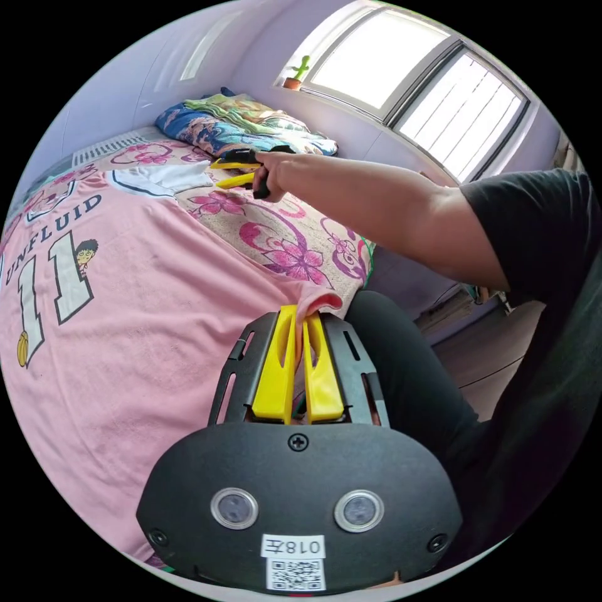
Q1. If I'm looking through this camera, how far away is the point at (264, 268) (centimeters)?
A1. 30.9 centimeters.

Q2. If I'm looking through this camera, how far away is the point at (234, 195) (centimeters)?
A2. 42.6 centimeters.

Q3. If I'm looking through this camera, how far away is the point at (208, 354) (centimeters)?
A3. 19.6 centimeters.

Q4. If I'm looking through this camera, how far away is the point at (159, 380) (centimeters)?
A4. 14.8 centimeters.

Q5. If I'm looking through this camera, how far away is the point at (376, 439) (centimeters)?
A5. 4.4 centimeters.

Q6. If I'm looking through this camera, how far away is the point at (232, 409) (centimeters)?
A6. 6.0 centimeters.

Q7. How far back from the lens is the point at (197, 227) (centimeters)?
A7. 30.1 centimeters.

